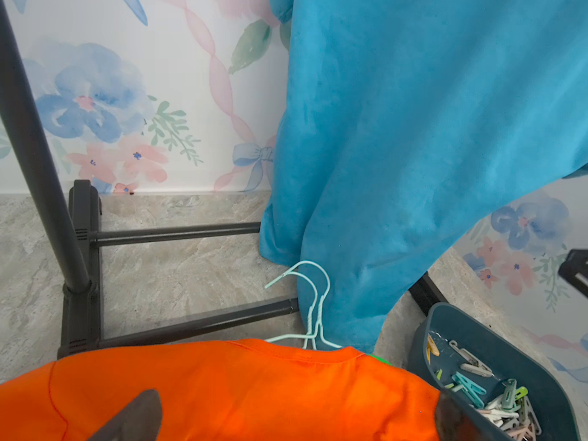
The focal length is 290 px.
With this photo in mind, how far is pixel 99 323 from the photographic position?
0.34 meters

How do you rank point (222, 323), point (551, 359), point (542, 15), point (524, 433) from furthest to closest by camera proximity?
point (551, 359), point (524, 433), point (222, 323), point (542, 15)

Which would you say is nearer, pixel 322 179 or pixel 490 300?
pixel 322 179

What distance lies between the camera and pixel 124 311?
0.38 m

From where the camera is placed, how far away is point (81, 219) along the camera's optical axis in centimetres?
40.6

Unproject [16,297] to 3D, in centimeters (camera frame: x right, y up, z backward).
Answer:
(-33.7, -8.8, -34.9)

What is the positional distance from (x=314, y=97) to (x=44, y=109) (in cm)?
37.7

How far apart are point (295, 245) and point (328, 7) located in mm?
324

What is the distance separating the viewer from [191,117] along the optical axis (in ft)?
1.66

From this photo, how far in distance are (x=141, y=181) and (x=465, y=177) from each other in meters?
0.52

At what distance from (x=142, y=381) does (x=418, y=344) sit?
382mm

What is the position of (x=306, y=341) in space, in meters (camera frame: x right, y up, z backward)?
(0.014, -0.128, -0.315)

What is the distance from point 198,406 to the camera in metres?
0.23

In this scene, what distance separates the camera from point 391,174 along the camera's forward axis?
0.33m

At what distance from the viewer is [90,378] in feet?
0.70

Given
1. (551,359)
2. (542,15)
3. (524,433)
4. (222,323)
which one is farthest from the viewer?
(551,359)

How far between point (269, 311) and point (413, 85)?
32.8cm

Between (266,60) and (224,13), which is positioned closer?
(224,13)

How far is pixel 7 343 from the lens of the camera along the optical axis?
315mm

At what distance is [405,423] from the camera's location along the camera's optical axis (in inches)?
11.16

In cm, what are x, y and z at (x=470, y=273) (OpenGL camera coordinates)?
(43.5, -12.4, -69.2)

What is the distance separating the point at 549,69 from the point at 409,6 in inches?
5.65

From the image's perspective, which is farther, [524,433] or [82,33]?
[524,433]
